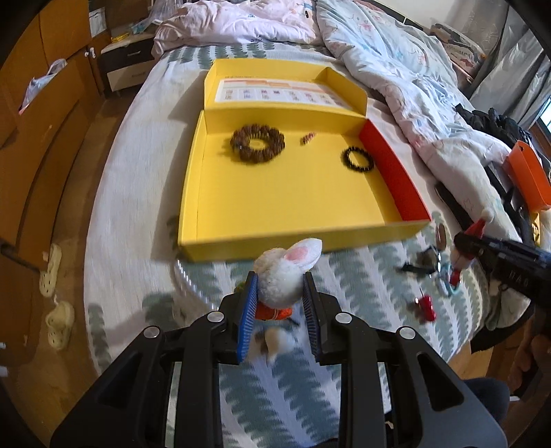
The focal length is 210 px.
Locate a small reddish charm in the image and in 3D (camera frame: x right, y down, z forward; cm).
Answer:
[307,138], at (5.7, -15.9, 36.9)

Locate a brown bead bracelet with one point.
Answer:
[258,143]

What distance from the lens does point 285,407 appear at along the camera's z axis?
18.1cm

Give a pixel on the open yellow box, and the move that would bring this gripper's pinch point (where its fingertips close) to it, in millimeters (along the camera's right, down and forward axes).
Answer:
(286,193), offset (14, -80, 177)

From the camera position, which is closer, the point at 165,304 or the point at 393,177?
the point at 165,304

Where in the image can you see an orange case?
(527, 176)

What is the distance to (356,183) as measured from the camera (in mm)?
336

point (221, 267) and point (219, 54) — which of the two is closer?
point (221, 267)

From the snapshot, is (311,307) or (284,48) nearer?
(311,307)

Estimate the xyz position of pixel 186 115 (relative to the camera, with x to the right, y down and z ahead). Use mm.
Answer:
(-180, -219, 360)

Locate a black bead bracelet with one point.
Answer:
(358, 160)

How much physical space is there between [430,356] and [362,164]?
0.370m

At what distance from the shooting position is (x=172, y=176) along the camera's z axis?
11.62 inches

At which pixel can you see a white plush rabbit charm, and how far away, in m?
(288, 272), 0.112 m

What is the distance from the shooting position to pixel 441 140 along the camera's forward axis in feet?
1.225

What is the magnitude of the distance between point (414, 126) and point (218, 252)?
1.778ft

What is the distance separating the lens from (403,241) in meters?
0.298

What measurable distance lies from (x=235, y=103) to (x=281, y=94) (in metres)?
0.109

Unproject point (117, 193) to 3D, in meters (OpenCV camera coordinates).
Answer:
(-0.263, -0.052, 0.277)

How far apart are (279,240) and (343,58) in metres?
0.802

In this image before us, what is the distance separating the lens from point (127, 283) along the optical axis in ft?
0.726

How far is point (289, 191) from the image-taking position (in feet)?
1.018

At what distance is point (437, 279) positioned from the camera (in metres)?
0.285
